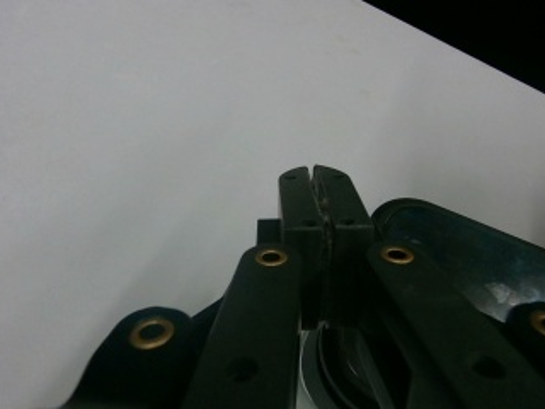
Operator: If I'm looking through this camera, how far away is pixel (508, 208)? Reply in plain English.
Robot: Pixel (508, 208) sits about 28.2cm away.
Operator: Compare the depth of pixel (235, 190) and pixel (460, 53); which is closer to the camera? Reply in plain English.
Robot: Should be pixel (235, 190).
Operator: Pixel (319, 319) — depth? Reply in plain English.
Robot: Somewhere near 8.8cm.
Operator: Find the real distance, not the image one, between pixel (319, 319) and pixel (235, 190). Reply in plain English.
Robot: Approximately 14.7cm.
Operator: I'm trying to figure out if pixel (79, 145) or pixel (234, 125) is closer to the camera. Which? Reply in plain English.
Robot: Going with pixel (79, 145).
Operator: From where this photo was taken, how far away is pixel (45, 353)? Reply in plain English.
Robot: Close to 15.5cm.
